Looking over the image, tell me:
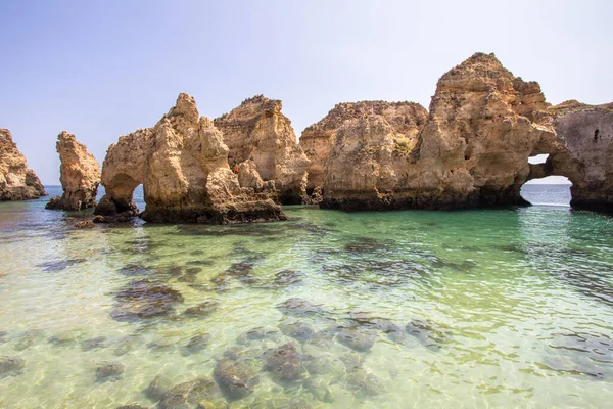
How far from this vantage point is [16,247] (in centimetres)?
1426

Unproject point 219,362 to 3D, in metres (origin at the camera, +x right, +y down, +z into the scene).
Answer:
(-1.30, 2.35, 5.29)

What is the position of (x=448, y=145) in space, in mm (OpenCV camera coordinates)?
(11407, -4736, 28672)

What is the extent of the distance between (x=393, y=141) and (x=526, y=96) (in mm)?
14101

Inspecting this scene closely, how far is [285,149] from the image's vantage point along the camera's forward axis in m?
40.1

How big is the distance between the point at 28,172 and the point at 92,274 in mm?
69421

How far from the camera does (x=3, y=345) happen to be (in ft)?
19.1

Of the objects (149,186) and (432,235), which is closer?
(432,235)

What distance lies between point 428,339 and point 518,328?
1752 millimetres

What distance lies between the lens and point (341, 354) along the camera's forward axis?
18.2 ft

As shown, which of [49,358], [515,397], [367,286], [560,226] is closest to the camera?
[515,397]

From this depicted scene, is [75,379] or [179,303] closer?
[75,379]

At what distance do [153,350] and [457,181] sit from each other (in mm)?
28202

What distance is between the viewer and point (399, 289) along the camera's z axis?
27.8ft

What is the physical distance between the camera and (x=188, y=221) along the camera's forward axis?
21.5 m

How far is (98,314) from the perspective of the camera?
7059 mm

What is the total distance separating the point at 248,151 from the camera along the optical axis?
42.1m

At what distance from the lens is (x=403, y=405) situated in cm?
437

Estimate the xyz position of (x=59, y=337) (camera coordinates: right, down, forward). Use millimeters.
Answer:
(-4211, 2275, 6070)

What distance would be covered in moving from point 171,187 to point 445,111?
73.6ft

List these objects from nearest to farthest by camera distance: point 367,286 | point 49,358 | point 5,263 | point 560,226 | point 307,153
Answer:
point 49,358
point 367,286
point 5,263
point 560,226
point 307,153

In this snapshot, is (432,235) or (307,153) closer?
(432,235)

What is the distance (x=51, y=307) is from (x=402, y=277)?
8151 mm
